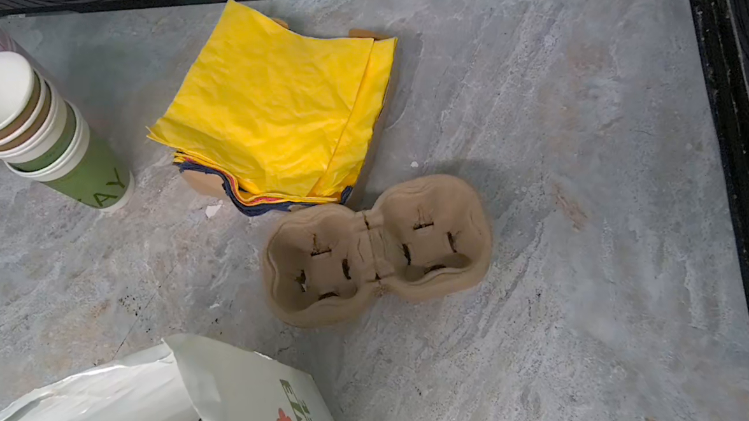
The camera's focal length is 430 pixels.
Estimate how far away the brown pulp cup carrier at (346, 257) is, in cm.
40.4
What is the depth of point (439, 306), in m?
0.454
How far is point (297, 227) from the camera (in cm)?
43.8
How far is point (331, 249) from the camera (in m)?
0.455
